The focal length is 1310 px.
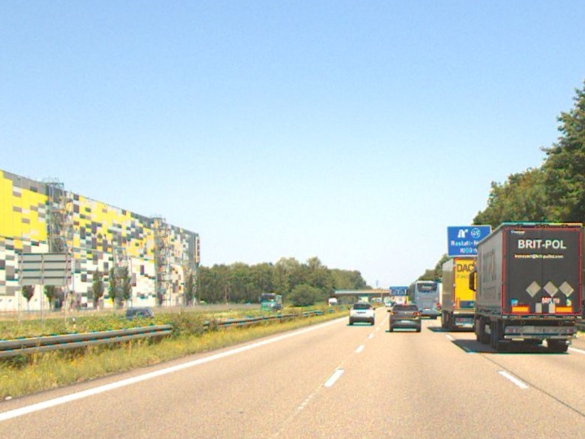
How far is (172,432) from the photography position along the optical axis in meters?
16.0

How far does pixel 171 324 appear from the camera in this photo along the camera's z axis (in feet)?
149

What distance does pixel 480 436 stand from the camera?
602 inches

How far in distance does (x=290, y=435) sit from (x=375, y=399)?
19.7 feet

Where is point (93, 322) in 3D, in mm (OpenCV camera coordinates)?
(-5389, 2688, 36549)

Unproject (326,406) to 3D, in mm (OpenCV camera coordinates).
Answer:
(520, 2726, 20128)

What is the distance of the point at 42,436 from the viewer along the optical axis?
15584 mm

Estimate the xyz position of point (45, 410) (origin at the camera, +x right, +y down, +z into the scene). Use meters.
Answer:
(-3.56, 2.66, 19.48)

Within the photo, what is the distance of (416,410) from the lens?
19.1 metres

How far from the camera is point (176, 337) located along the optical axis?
4583cm

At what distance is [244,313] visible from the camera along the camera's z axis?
230 feet

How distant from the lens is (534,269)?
4027 cm

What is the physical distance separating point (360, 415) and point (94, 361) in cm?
1547

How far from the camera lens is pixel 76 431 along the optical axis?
642 inches
